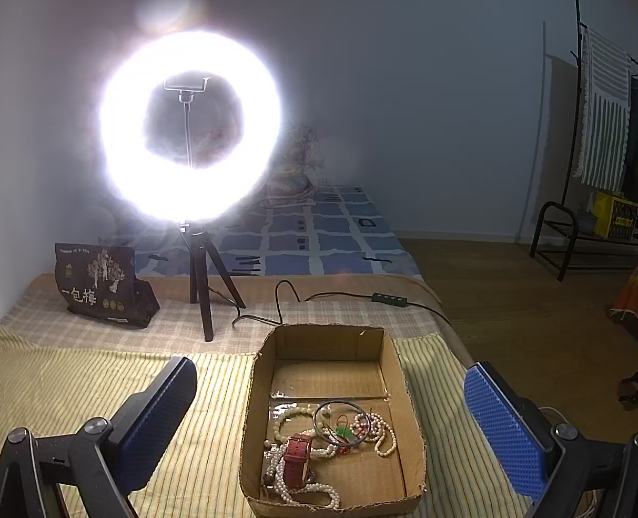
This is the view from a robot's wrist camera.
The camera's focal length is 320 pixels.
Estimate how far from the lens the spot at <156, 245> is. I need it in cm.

~89.0 centimeters

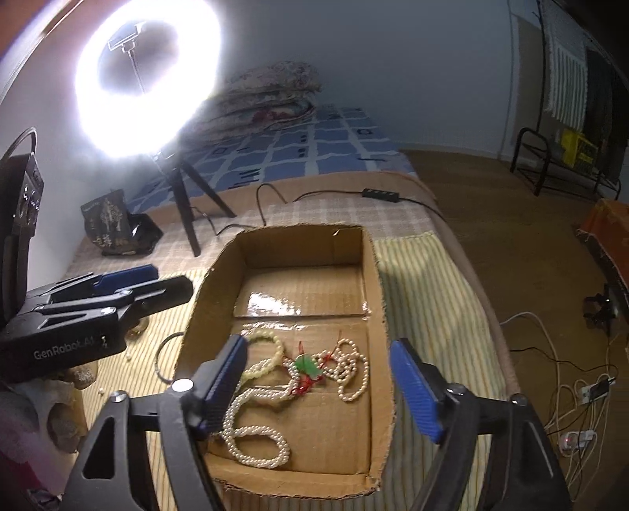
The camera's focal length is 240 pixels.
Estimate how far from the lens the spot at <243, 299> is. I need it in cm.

~29.1 centimeters

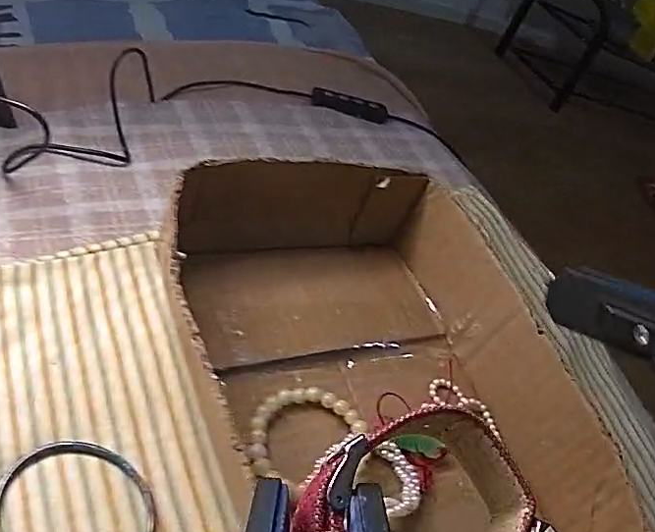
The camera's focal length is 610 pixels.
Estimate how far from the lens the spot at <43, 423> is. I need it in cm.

~24.4 centimeters

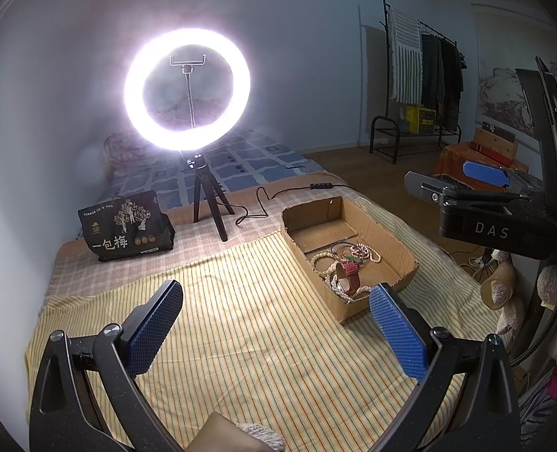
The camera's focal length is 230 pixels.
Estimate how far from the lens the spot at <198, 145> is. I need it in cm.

~43.7 centimeters

